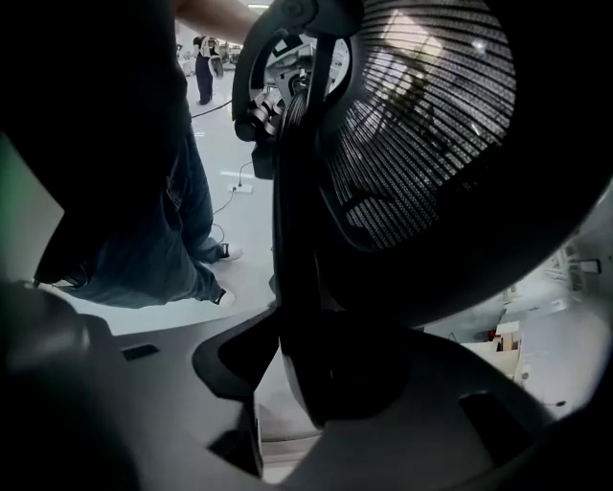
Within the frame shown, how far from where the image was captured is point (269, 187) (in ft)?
4.541

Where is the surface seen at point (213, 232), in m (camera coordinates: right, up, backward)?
(-0.732, 0.064, -1.069)

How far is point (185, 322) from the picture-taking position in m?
0.758

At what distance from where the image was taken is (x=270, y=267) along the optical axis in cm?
106.8

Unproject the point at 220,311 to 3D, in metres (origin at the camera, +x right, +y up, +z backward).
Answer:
(-0.564, -0.486, -0.859)

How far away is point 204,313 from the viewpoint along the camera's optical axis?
82.2 centimetres

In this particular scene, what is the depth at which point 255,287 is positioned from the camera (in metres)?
0.982

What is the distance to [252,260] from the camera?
105.6 centimetres

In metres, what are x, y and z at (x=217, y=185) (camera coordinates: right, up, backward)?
(-0.832, 0.536, -1.250)

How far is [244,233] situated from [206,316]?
0.685 meters

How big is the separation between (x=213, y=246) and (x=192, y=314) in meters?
0.515

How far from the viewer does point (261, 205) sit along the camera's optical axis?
127.2cm

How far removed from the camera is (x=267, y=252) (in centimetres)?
110.8

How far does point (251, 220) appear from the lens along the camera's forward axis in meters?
1.192

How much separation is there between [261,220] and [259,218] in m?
0.027
